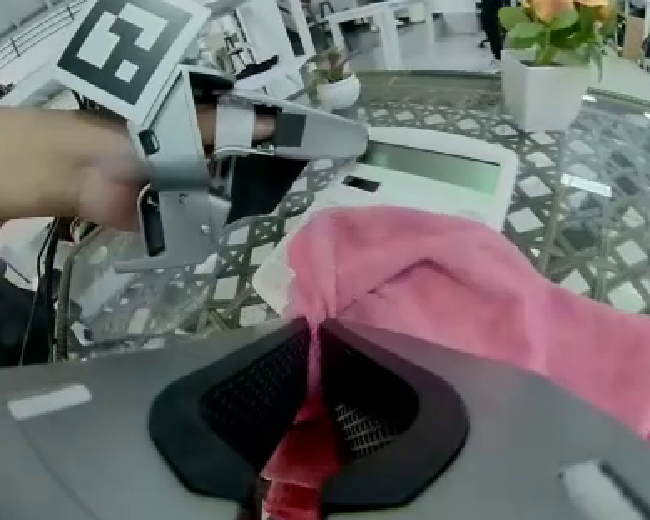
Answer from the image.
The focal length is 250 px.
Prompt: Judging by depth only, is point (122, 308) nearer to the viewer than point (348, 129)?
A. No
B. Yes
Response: A

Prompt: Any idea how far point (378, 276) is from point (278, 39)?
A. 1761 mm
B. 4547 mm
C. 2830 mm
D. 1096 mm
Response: A

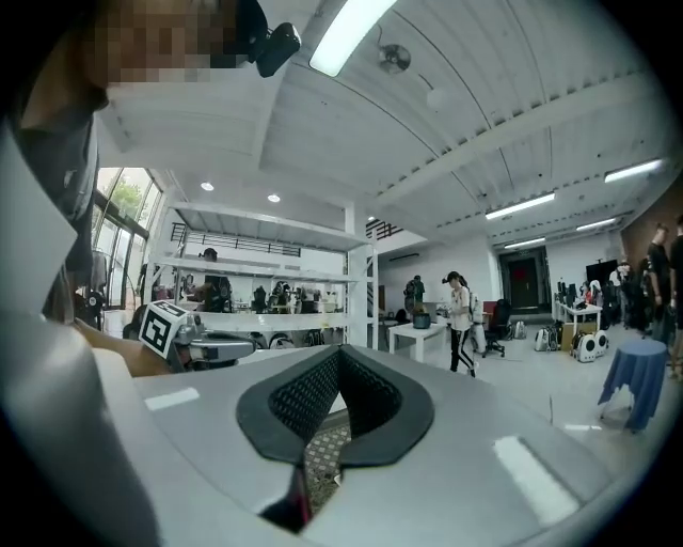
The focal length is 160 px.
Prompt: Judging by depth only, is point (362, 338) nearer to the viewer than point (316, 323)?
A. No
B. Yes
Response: A

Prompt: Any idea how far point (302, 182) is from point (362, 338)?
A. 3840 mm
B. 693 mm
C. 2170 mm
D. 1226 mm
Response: C

